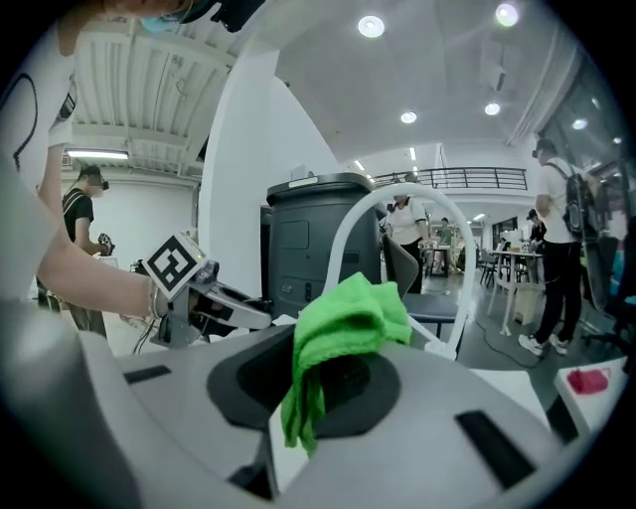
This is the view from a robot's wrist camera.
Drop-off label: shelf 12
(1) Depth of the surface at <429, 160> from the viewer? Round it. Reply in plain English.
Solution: In camera coordinates, the surface at <429, 160> has a depth of 4.0 m.
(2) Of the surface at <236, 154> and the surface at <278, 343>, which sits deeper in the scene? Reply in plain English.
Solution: Comparing how far the surface at <236, 154> and the surface at <278, 343> are from the camera, the farther is the surface at <236, 154>.
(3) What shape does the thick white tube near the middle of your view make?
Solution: It curves into an upside-down U, like an arch.
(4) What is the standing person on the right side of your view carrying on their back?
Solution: That person is carrying a backpack.
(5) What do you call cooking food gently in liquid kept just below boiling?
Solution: Simmering
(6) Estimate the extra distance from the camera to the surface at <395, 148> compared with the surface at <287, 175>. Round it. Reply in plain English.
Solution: Taking the surface at <287, 175> as the reference, the surface at <395, 148> is farther away by 2.5 m.
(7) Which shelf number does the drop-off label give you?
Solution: The label gives shelf 12.
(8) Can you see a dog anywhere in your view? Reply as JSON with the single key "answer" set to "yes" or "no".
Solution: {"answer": "no"}
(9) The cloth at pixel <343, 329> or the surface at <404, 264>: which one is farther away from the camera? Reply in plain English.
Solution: Between the cloth at pixel <343, 329> and the surface at <404, 264>, the one lying at greater depth is the surface at <404, 264>.
